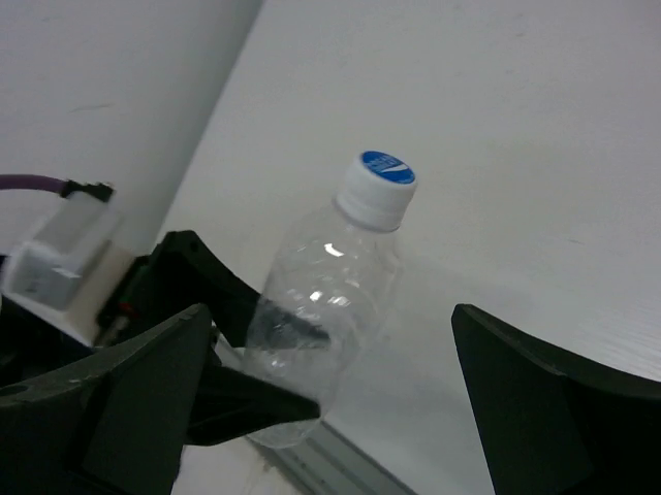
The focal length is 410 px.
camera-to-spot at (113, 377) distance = 8.4cm.
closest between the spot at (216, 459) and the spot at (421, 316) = The spot at (421, 316).
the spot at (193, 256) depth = 24.9cm.
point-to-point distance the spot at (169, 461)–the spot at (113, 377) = 4.3cm.
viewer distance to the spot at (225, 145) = 75.0cm.
